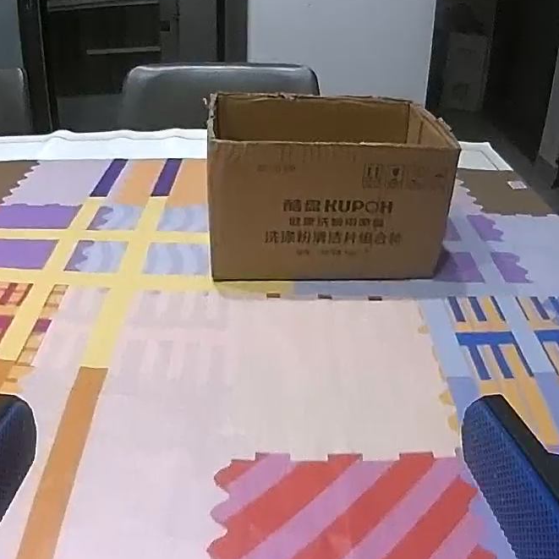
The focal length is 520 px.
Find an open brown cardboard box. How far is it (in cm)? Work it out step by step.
Position in the image: (331, 210)
Edges: (207, 186), (454, 184)
Apparent size = sqrt((454 - 207)^2 + (186 - 184)^2) = 247 px
Actual size: about 23.0 cm
Distance from the camera = focal length * actual size / apparent size = 520 * 23.0 / 247 = 48.4 cm
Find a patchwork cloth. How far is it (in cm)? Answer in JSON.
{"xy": [255, 396], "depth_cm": 39.2}
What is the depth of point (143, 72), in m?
0.92
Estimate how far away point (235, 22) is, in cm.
150.2
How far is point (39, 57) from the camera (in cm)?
164.8
